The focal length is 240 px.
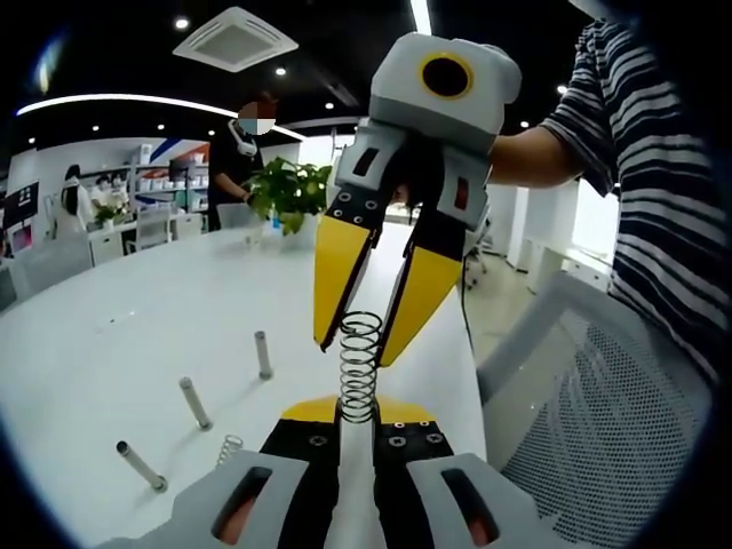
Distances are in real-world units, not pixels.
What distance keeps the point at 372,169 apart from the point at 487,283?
382.5 cm

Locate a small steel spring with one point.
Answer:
(357, 363)

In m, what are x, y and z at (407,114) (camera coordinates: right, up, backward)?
(0.026, 0.095, -0.110)

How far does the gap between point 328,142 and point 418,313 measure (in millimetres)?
5805

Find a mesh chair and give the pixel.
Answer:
(595, 389)

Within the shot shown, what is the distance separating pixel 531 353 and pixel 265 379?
306 mm

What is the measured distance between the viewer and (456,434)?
0.609 feet

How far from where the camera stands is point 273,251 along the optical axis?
786mm

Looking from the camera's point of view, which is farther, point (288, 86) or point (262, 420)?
point (288, 86)

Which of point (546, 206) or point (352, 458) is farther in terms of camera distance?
point (546, 206)

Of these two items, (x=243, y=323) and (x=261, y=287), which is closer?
(x=243, y=323)

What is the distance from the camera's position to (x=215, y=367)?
0.784 feet

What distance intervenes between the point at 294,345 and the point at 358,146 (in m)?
0.26

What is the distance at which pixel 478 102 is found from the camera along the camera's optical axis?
0.09m

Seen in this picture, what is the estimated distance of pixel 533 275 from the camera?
3346 millimetres

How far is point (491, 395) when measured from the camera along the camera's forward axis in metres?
0.25

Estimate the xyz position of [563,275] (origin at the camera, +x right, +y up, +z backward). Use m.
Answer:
(0.224, 0.009, -0.199)

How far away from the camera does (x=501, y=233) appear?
4.61 m

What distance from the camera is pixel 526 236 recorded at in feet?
13.39
